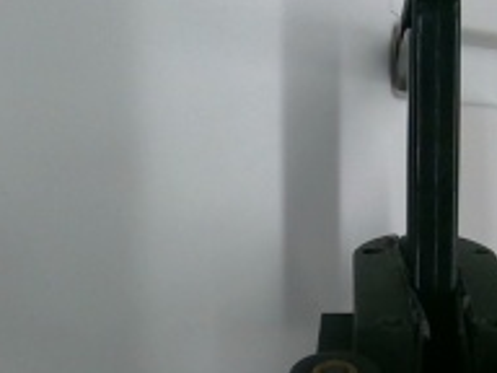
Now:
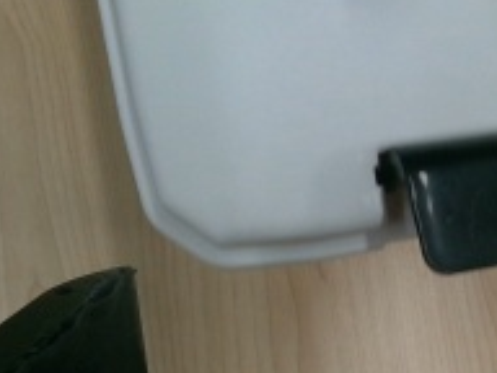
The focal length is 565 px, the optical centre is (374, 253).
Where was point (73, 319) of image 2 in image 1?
on the gripper
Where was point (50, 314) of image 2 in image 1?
on the gripper
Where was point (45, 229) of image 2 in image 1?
out of view
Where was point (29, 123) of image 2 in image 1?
out of view
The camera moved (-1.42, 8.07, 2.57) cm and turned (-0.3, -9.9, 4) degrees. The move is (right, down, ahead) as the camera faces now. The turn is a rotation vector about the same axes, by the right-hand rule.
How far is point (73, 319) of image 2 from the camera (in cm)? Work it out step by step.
Match in image 1: it moves with the camera, so can't triangulate
Depth ≈ 7.1 cm
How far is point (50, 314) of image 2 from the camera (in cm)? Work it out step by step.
Match in image 1: it moves with the camera, so can't triangulate
Depth ≈ 7.1 cm
